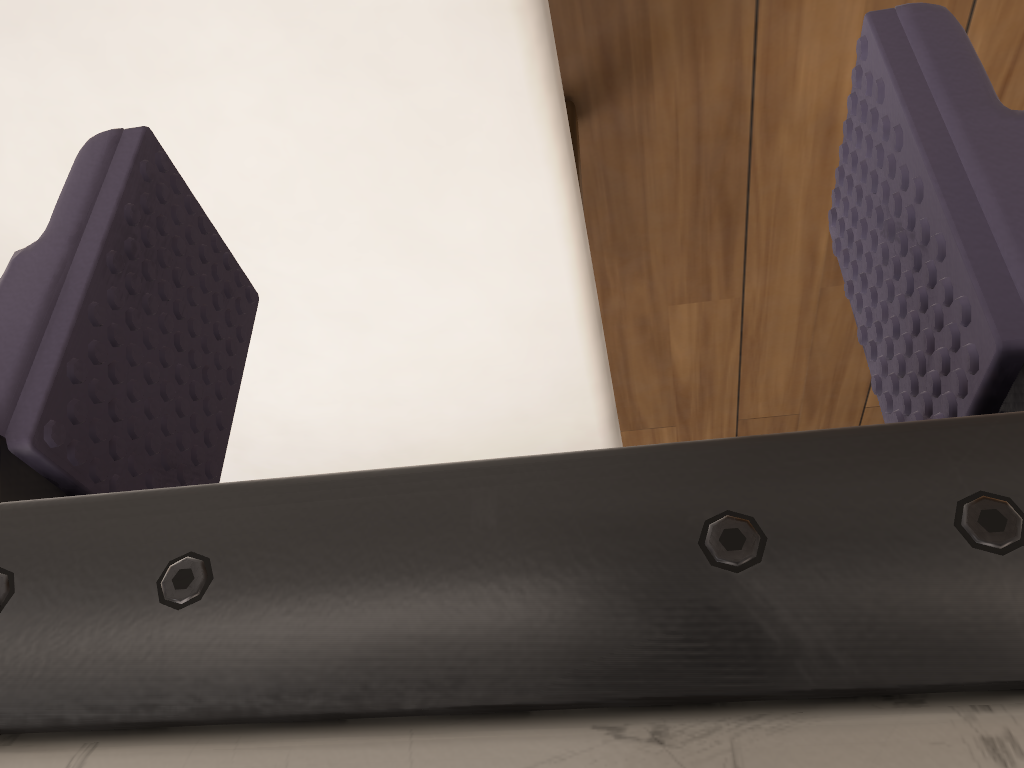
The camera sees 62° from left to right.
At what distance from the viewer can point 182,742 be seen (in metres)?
0.063

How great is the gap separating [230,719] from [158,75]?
0.382m

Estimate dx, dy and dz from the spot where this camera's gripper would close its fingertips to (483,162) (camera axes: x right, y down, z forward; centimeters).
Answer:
(-1.4, -7.8, 29.5)

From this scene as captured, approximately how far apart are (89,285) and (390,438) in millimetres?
543

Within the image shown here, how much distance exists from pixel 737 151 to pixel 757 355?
1.822 feet

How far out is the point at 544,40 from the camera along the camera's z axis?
37.5 centimetres

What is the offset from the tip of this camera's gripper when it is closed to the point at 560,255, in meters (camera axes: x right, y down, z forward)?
(0.027, -0.041, 0.350)

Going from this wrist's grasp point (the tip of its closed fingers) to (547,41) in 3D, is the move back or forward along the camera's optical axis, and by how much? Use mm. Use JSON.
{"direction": "forward", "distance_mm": 249}

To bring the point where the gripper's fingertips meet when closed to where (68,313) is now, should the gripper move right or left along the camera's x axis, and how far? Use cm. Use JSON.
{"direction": "left", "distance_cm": 5.1}

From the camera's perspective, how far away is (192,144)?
1.358 ft

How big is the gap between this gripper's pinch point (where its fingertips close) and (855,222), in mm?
49

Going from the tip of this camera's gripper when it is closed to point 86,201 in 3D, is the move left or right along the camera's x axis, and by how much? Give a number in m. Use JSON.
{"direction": "left", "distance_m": 0.054}

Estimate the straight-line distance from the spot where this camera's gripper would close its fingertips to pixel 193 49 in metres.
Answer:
0.302

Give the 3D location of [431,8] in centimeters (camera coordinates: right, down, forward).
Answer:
(-3.3, -15.5, 35.5)

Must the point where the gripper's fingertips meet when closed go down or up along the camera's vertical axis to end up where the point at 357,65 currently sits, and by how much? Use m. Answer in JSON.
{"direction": "up", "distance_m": 0.109}

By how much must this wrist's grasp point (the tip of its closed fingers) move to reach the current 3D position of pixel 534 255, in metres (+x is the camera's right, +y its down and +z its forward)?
(0.013, -0.041, 0.350)

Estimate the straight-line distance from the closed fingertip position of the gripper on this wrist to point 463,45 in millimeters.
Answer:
269

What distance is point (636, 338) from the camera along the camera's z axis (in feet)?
5.650

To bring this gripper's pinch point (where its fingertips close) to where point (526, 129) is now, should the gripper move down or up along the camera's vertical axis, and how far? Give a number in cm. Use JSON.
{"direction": "up", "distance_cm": 9.0}

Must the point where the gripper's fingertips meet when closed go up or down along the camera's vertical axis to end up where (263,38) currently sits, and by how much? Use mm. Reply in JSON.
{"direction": "up", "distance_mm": 117}
